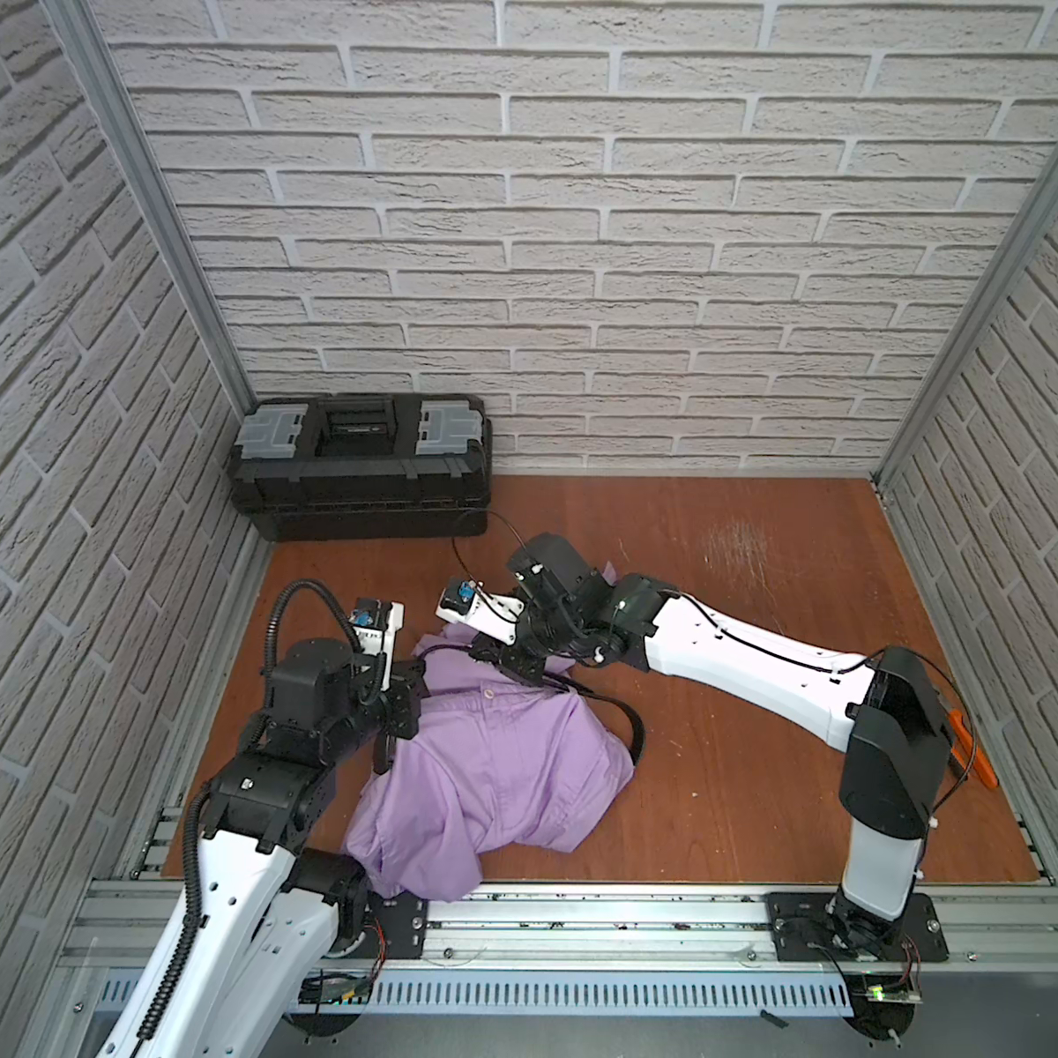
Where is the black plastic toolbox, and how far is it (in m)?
(303, 467), 0.995 m
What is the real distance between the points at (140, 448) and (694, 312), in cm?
82.9
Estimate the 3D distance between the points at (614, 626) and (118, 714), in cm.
67.7
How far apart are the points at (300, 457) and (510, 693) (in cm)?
51.1
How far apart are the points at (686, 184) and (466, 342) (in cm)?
40.7
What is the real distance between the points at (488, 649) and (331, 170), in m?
0.666
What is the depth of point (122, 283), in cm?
81.9
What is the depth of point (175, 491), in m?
0.938
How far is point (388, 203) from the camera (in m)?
0.883
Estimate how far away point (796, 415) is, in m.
1.177
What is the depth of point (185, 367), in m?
0.967
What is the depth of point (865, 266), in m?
0.955
